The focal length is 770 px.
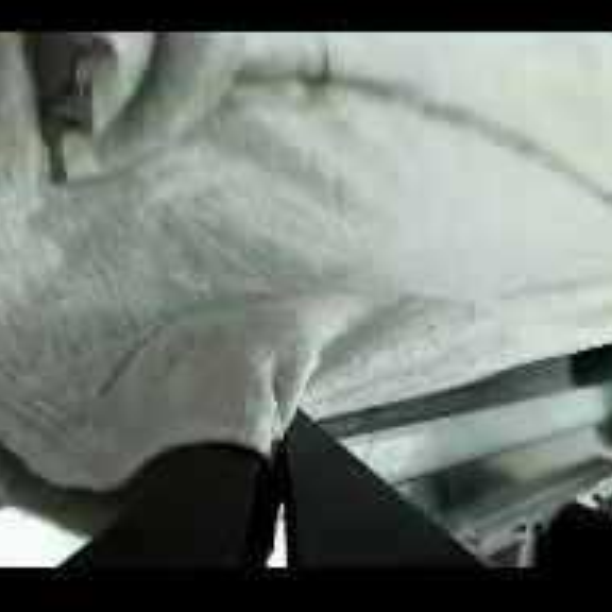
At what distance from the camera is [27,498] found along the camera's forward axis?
0.306m

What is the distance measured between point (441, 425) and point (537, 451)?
6.79 inches

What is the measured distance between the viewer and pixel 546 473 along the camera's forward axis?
2.291 feet

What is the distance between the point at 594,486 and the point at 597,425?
5.9cm

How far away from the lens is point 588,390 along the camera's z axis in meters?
0.724

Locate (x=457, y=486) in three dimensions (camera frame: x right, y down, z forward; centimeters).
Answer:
(11.3, 13.5, 57.6)

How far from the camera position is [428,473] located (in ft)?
1.772

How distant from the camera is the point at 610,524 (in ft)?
2.181

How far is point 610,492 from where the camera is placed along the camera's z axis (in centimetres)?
78.3

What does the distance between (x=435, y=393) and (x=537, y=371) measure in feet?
0.502

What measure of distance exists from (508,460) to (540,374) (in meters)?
0.078

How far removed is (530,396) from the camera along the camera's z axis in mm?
641

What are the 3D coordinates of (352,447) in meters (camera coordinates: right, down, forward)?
(0.028, 0.086, 0.464)

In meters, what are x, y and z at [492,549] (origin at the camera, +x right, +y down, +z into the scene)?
(0.145, 0.190, 0.600)

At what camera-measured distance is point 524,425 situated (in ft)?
2.092

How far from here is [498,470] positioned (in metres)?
0.621
